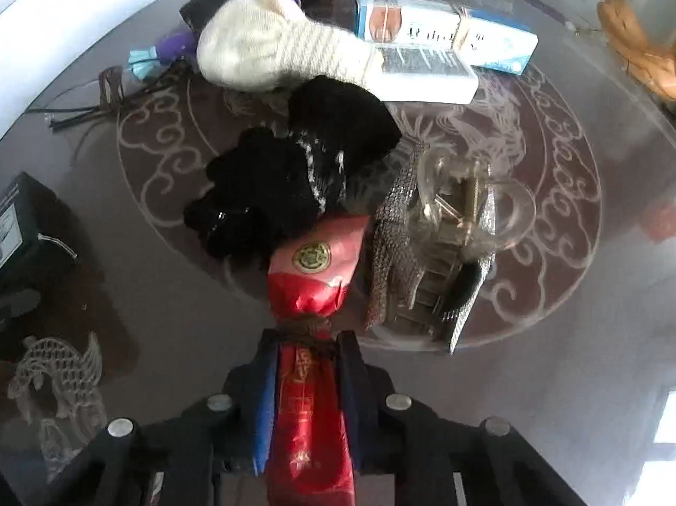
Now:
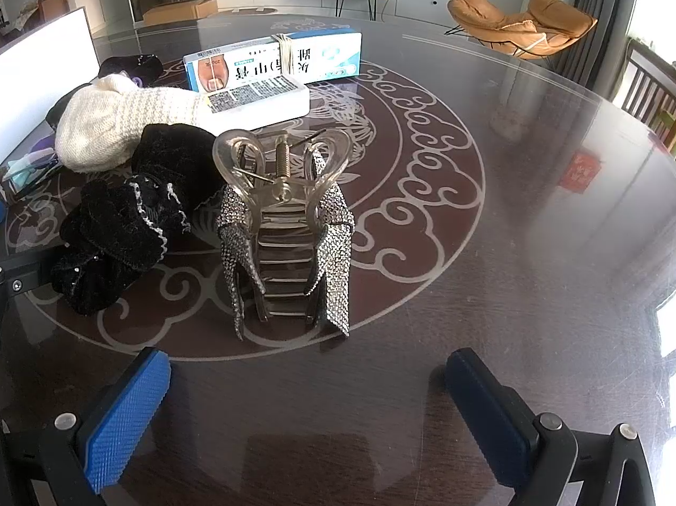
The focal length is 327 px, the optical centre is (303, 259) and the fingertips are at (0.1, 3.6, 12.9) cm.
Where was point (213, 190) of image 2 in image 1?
[368, 161]
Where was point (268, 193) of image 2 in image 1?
[451, 230]
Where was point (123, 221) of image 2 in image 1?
[290, 187]
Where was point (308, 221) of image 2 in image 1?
[462, 250]
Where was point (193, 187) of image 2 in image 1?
[358, 158]
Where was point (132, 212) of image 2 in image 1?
[301, 178]
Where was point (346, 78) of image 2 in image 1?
[508, 74]
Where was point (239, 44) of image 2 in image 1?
[417, 1]
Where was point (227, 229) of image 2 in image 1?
[389, 226]
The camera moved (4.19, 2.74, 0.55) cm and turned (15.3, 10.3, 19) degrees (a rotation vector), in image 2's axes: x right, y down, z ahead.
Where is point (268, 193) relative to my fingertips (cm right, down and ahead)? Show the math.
Same point in image 1: (451, 230)
Lens distortion: small
Without the rotation = (451, 230) rotated by (-15.3, -10.3, -19) degrees = (383, 281)
Disparity in x = 383 - 268 = 115 px
Pixels from centre = 383 - 303 = 80 px
Depth = (focal length × move right - pixels from centre × move ahead) / disparity = (327 × 4.19 - 80 × 0.55) / 115 = (1370.13 - 44) / 115 = 1326.13 / 115 = 11.5 cm
Right of the camera = (x - centre x) × depth / focal length = (268 - 303) × 11.5 / 327 = -1.2 cm
Down from the camera = (y - centre y) × depth / focal length = (193 - 259) × 11.5 / 327 = -2.3 cm
From the fingertips = (right, down, depth) - fingertips = (-1.2, -2.3, 11.5) - (0.1, 3.6, 12.9) = (-1.3, -5.9, -1.4) cm
Is that point where the fingertips would close? no
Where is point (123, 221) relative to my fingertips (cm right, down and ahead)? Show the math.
Same point in image 1: (290, 187)
Lens distortion: too large to triangulate
Depth ≈ 12.2 cm
Right of the camera ≈ -7.6 cm
Down from the camera ≈ -1.6 cm
From the fingertips = (right, down, depth) - fingertips = (-7.6, -1.6, 12.2) - (0.1, 3.6, 12.9) = (-7.7, -5.2, -0.7) cm
Is that point where the fingertips would close? no
